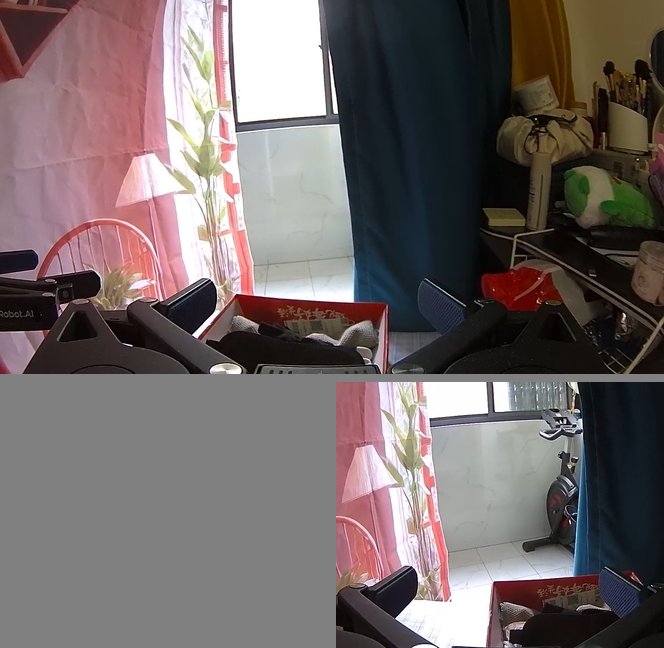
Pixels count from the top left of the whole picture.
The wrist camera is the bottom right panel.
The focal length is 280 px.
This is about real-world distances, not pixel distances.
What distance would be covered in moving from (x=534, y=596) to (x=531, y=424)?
1.875 m

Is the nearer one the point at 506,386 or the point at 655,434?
the point at 655,434

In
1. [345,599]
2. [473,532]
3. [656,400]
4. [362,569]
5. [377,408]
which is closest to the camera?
[345,599]

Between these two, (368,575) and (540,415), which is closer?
(368,575)

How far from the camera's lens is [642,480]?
0.598 meters

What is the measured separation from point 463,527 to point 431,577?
122.5 centimetres

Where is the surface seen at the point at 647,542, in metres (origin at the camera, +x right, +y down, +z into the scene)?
(0.370, 0.072, 0.642)

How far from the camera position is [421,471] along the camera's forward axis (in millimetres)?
1021

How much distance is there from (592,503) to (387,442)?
0.591 metres

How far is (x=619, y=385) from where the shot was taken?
1.798 feet

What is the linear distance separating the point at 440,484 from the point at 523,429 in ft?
2.628

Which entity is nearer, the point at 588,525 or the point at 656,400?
the point at 656,400

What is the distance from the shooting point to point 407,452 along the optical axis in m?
0.897

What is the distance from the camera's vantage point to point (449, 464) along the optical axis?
2.136m

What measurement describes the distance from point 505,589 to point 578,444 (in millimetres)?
1542

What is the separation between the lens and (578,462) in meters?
1.835

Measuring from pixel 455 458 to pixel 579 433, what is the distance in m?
0.950

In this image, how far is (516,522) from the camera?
2391 mm

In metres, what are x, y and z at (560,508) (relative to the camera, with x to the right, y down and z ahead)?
(0.434, -0.043, 1.979)

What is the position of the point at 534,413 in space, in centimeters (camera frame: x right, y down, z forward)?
(28.6, -84.4, 222.4)

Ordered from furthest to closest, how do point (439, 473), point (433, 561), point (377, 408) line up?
point (439, 473) → point (433, 561) → point (377, 408)

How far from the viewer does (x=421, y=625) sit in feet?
2.113

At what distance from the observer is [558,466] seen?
7.593 ft
